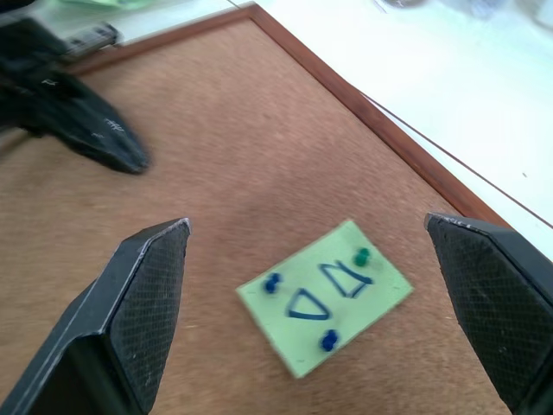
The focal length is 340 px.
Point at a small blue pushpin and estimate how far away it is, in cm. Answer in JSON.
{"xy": [329, 341], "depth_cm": 16.6}
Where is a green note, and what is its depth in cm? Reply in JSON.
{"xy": [325, 293], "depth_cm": 18.1}
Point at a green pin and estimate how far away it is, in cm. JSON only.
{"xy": [361, 257], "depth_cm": 19.0}
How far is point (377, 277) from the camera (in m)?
0.19
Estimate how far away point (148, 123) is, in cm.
24.0
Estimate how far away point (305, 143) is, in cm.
23.7
